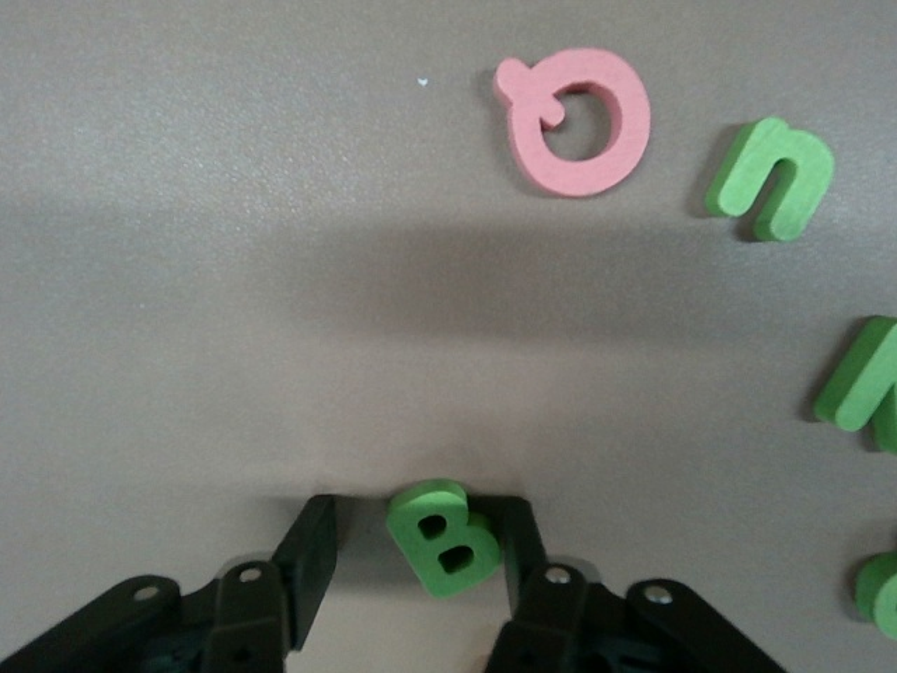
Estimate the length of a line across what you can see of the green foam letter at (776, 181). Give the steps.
Physical span ≈ 2.5 cm
Edges: (727, 157), (819, 203)
Span in the image = √((819 - 727)² + (203 - 157)²) = 103 px
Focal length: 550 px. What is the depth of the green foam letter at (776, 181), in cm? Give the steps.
Distance from the camera = focal length · physical span / span in the image = 550 · 2.5 / 103 = 13.3 cm
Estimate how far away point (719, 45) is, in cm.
13.0
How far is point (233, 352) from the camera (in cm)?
14.5
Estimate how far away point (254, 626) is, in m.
0.092
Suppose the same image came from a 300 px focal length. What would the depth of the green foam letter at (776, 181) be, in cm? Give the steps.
Distance from the camera = focal length · physical span / span in the image = 300 · 2.5 / 103 = 7.3 cm
